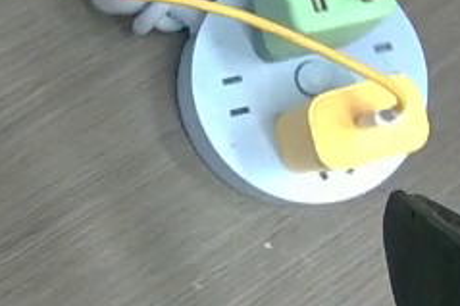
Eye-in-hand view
Input: Dragging the yellow plug to the left in the image: toward the centre or away from the centre?
Output: Toward the centre
Input: Compared with the spot now at the image centre, does the yellow plug slip out of the picture earlier or later when the camera turns right?
Output: Later
